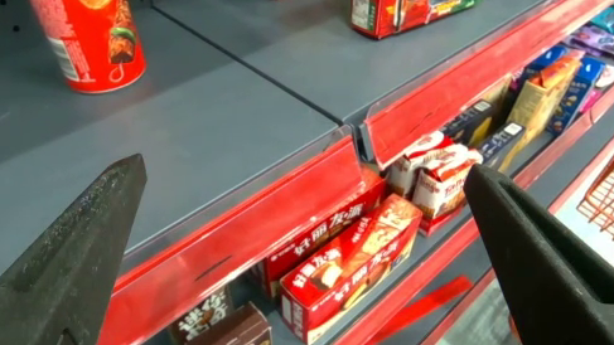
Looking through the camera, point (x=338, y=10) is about 43.1 centimeters away.
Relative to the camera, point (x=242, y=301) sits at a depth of 63.3 centimeters.
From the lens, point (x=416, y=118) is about 33.9 centimeters away.
